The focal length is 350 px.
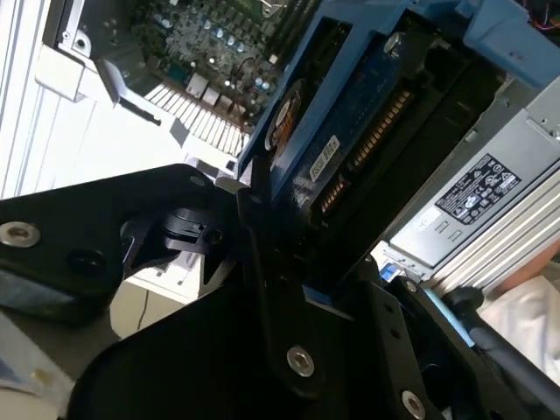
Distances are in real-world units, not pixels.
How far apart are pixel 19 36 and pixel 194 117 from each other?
0.25 meters

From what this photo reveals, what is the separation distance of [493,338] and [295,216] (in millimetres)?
641

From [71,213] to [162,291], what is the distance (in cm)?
59.9

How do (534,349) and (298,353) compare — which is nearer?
(298,353)

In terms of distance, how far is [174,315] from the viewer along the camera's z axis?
73 millimetres

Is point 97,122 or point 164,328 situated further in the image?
point 97,122

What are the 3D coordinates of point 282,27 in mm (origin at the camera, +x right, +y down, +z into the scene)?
(4, -200, 381)

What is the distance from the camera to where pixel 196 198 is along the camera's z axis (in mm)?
103

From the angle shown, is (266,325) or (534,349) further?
(534,349)

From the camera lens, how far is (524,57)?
7.7 cm

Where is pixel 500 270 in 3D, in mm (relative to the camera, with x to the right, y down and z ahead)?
(400, 113, 618)

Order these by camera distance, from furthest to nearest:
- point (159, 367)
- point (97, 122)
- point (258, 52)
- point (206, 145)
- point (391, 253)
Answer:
point (97, 122) > point (258, 52) > point (391, 253) > point (206, 145) > point (159, 367)

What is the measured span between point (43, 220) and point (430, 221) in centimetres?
33.8

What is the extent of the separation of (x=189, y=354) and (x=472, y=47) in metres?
0.09

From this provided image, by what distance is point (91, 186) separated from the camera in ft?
0.28

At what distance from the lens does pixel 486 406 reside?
0.08 meters

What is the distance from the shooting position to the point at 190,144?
0.30 m

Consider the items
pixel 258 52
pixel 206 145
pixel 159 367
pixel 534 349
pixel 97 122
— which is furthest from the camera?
pixel 534 349

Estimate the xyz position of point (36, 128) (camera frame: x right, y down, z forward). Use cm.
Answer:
(-32.5, -10.7, 46.0)

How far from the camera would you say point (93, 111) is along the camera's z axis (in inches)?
17.63

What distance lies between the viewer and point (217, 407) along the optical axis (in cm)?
6.1

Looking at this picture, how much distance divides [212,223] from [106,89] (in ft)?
0.76

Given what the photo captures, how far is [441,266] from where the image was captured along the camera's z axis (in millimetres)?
373
